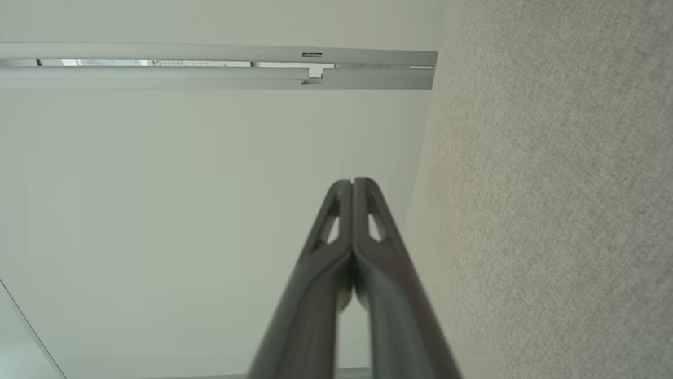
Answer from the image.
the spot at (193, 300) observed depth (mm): 929
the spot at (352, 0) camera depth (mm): 603
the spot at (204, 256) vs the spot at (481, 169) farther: spot at (204, 256)
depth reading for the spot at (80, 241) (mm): 808
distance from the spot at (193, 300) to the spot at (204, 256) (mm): 138
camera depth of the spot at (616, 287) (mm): 169
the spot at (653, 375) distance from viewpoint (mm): 155
